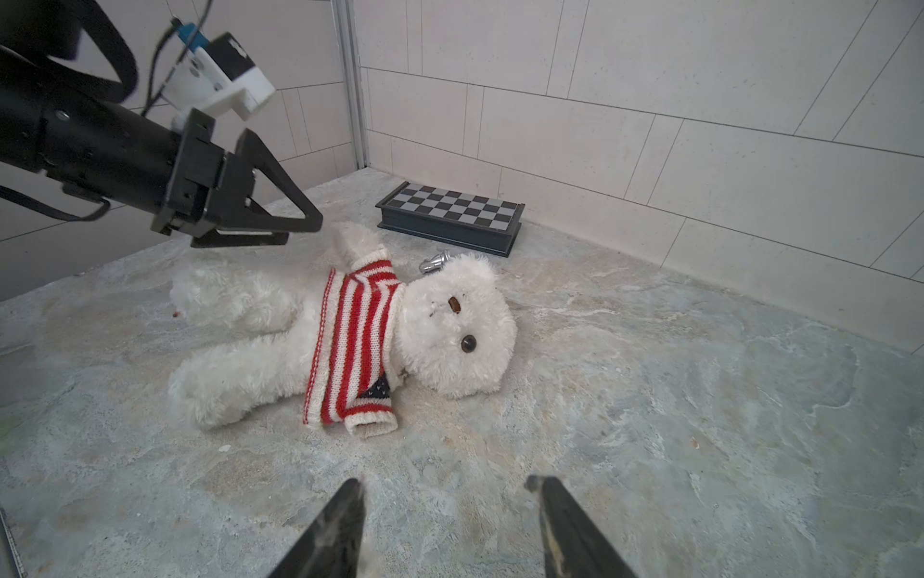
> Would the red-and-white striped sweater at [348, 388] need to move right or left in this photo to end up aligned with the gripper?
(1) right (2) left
(1)
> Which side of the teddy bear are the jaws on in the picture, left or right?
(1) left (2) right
(2)
